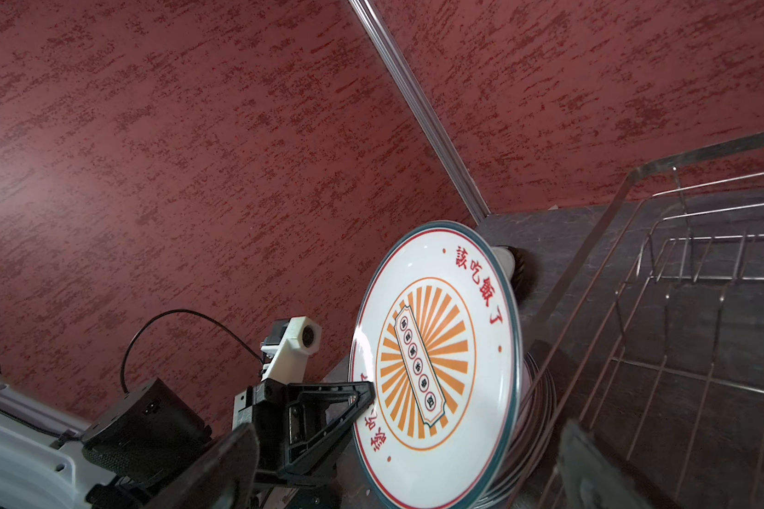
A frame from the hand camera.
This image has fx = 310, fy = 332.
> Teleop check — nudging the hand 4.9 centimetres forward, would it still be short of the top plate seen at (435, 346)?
Yes.
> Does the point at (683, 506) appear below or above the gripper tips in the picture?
Below.
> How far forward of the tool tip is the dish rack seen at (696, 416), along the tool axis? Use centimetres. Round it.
10
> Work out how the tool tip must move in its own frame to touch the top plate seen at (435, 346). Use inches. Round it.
1 right, 2 down, 4 forward
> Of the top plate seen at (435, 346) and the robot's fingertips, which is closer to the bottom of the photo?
The robot's fingertips.
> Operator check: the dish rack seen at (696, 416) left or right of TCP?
right
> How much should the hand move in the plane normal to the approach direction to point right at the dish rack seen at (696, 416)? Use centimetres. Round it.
23 right, 12 down
